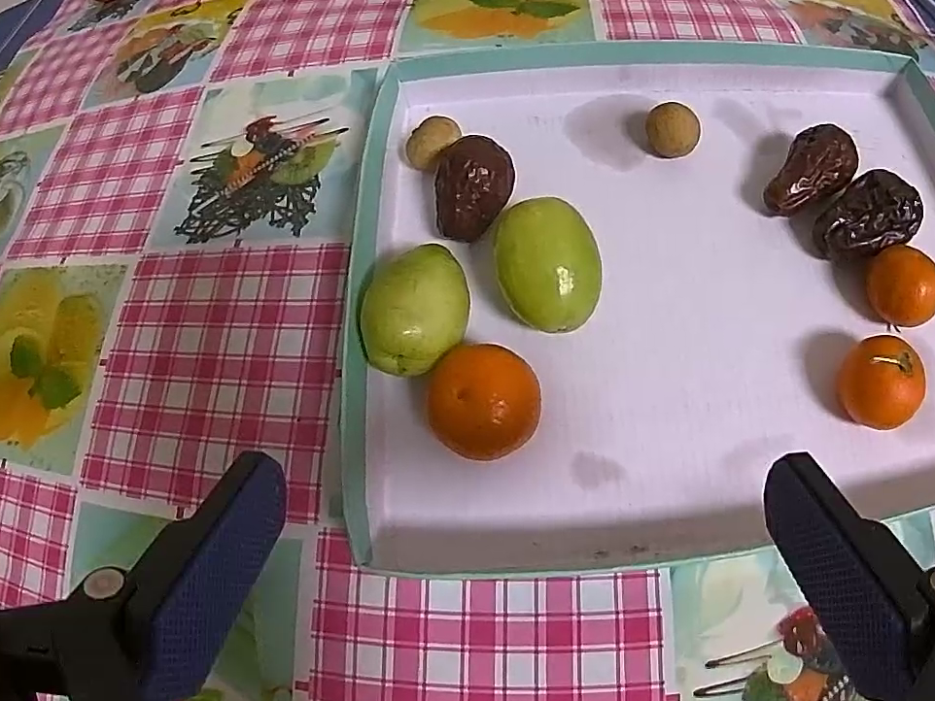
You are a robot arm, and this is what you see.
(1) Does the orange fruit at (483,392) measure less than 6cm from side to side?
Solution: yep
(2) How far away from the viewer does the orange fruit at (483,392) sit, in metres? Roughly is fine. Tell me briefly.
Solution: Relative to the camera, the orange fruit at (483,392) sits at a depth of 0.19m.
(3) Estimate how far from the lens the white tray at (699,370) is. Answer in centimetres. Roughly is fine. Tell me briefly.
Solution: The camera sees the white tray at (699,370) at a depth of 22cm.
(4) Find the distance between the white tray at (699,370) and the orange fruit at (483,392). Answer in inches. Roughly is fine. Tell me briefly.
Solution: Between the white tray at (699,370) and the orange fruit at (483,392), the distance is 3in.
